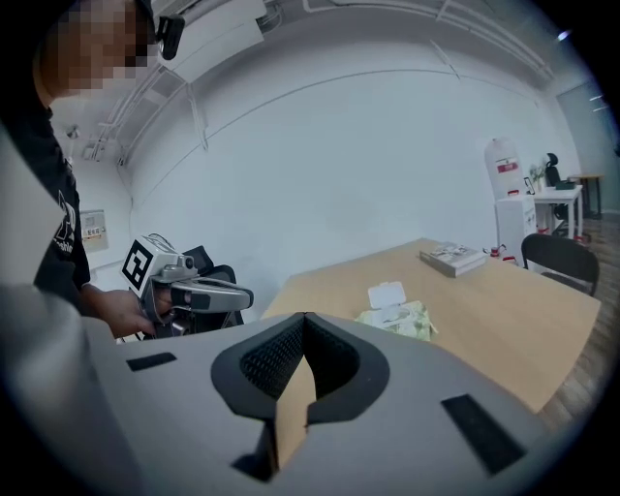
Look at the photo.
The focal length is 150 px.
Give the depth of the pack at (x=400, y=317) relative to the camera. 10.9 inches
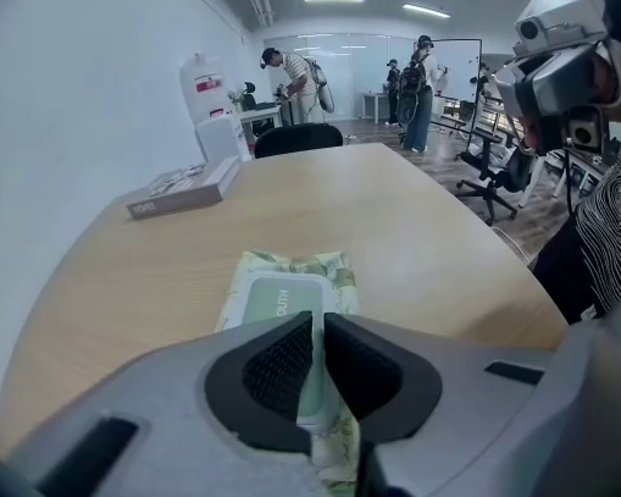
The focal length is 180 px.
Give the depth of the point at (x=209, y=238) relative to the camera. 11.2 inches
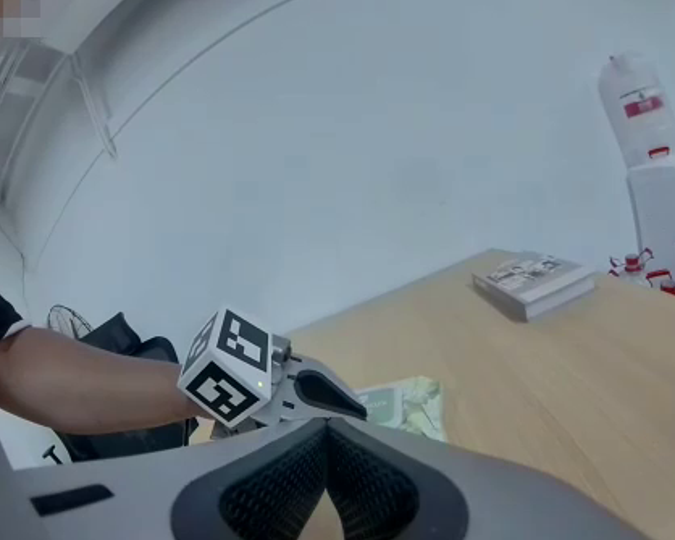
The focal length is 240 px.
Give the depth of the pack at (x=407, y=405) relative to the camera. 10.0 inches
